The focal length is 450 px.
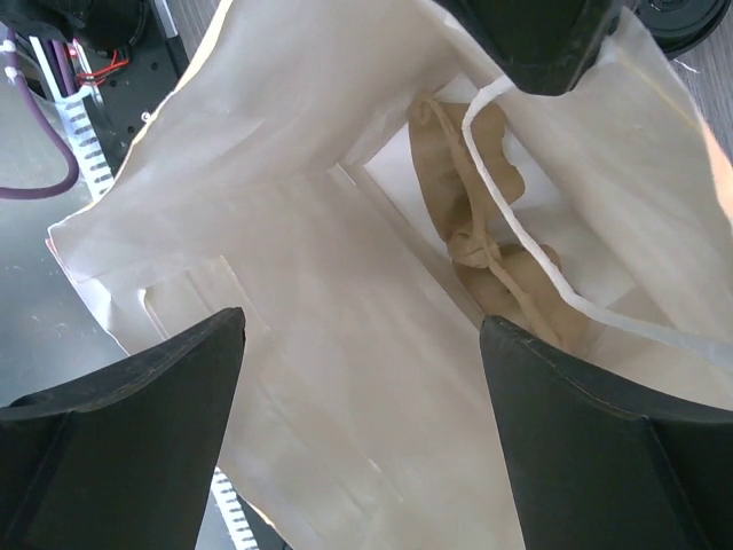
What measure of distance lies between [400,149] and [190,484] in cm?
27.9

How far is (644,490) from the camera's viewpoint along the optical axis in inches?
2.49

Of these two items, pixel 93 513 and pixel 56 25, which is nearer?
pixel 93 513

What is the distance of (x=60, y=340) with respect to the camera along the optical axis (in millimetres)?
430

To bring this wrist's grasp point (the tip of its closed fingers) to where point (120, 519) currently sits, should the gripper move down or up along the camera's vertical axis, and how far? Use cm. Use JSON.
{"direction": "down", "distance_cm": 2.6}

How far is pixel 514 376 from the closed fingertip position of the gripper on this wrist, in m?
0.053

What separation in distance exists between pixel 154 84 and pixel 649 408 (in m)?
0.421

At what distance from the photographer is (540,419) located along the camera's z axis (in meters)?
0.100

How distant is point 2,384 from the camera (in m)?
0.443

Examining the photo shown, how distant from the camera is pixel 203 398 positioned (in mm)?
117

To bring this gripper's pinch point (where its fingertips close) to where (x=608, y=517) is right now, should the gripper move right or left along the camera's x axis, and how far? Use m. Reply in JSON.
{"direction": "right", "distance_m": 0.043}

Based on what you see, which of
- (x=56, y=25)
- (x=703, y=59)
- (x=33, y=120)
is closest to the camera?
(x=56, y=25)

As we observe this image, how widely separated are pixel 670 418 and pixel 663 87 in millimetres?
58

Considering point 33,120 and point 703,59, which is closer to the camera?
point 703,59

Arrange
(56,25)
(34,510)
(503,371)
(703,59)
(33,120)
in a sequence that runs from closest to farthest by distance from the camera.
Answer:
(34,510), (503,371), (56,25), (703,59), (33,120)

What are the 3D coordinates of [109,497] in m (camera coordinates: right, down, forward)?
(-0.044, 0.038, 0.075)

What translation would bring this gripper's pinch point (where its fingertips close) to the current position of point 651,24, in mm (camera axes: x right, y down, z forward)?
(196, -189, 154)

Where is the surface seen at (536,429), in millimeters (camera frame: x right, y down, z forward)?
(39, 35, 102)

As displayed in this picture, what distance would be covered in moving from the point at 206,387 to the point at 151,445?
0.029 m

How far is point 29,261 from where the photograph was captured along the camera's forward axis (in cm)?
41.9

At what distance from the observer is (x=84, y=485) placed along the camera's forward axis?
0.069 m

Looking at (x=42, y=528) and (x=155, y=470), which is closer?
(x=42, y=528)

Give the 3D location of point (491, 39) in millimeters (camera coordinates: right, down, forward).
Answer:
(24, -46, 87)

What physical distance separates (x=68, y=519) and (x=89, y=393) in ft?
0.068

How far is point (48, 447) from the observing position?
0.061 metres

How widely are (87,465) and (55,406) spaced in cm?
1.1

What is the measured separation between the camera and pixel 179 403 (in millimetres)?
102
